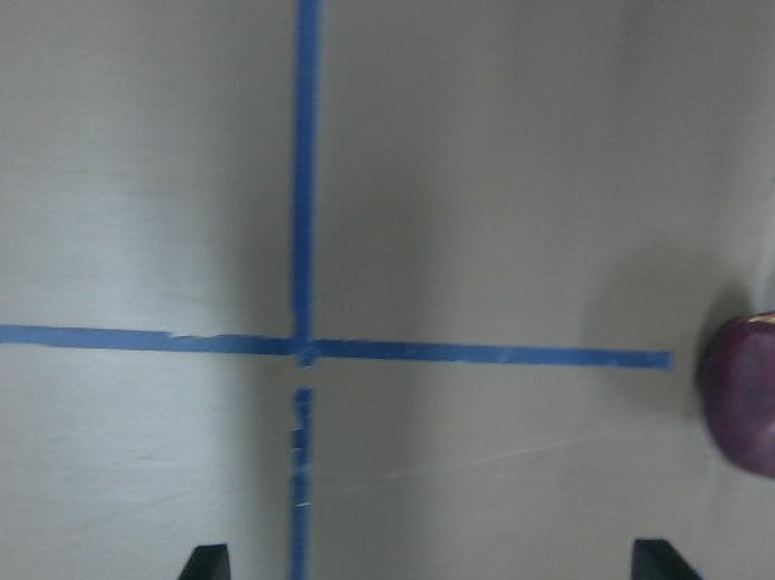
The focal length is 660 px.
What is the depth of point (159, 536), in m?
0.354
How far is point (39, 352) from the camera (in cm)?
31.5
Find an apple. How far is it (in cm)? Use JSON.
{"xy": [761, 377], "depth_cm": 30.7}
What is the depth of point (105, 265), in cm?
30.6
